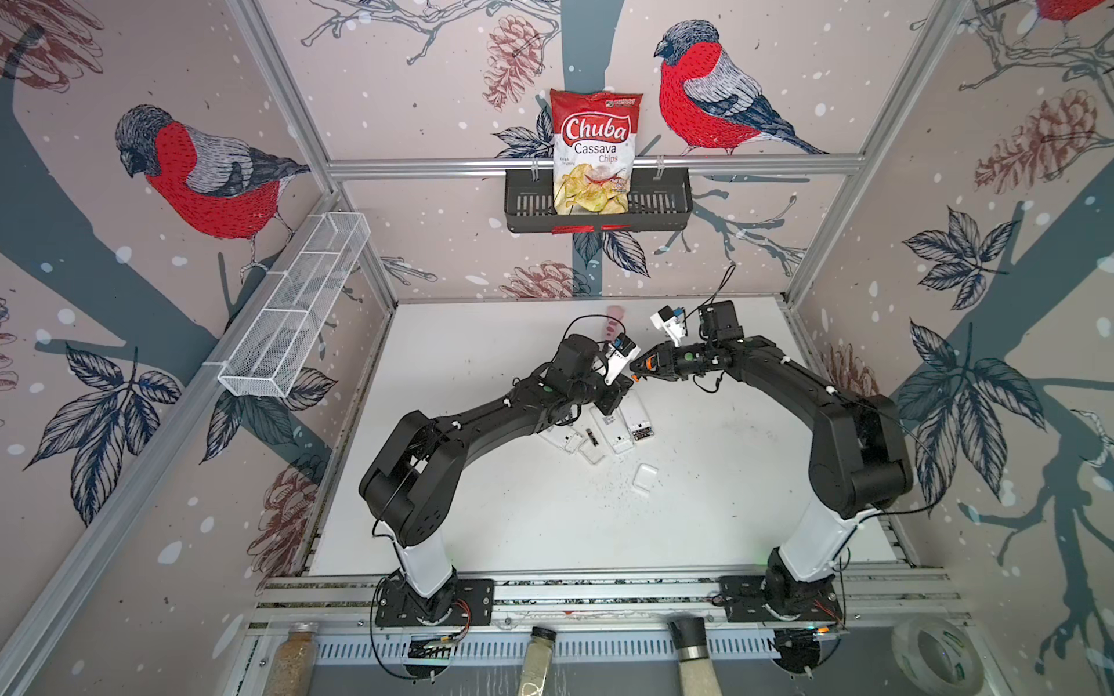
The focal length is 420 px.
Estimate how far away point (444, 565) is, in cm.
62.7
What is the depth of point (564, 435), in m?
0.95
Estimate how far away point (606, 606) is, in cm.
74.9
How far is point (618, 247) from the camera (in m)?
1.17
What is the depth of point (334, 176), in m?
0.95
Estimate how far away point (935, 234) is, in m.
0.77
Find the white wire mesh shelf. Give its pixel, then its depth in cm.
(267, 354), 72.0 cm
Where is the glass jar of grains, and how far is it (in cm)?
(295, 661), 65.8 cm
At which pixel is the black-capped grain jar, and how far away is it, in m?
(685, 629), 0.681 m
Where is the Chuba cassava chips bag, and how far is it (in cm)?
(594, 136), 84.1 cm
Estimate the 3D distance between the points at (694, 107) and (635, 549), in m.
0.91
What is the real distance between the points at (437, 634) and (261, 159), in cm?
91.2
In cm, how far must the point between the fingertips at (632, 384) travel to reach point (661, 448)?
18.3
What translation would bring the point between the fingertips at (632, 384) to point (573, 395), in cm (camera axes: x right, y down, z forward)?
-12.1, 0.3, -13.9
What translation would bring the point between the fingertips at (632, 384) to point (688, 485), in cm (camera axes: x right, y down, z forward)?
12.4, 21.7, 2.9
